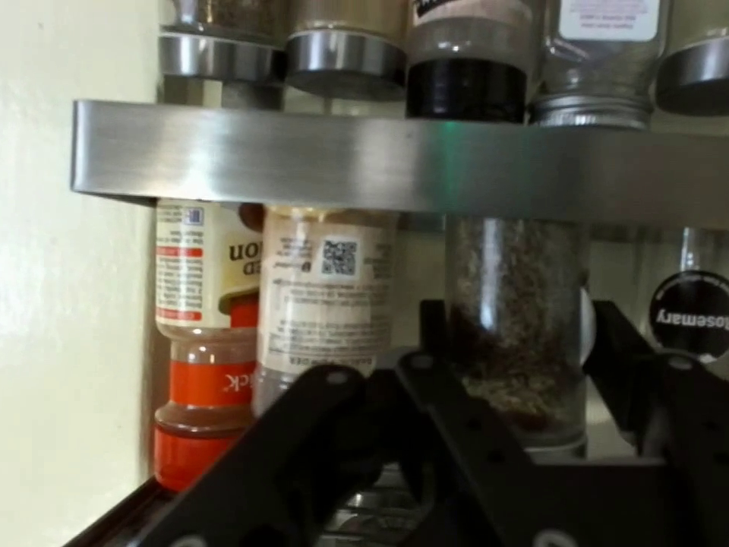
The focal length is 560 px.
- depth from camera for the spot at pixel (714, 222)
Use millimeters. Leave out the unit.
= 139
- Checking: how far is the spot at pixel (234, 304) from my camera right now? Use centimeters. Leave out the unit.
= 19.1
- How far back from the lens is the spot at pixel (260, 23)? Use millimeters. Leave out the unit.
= 199
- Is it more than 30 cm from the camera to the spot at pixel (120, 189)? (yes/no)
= No.
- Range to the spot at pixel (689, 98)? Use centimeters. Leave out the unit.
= 18.4
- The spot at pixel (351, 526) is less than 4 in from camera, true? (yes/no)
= No.
